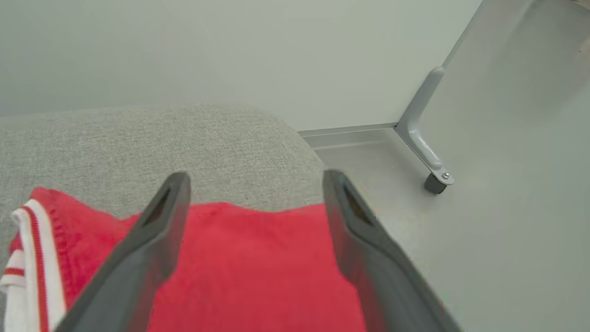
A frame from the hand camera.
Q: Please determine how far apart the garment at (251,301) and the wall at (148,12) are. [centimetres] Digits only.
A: 45.9
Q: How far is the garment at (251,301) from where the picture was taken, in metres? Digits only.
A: 0.162
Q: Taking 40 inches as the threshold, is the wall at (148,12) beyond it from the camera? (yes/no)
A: no
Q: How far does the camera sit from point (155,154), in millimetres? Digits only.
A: 249
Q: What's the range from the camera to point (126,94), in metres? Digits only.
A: 0.538
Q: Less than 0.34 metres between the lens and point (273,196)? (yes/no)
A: yes
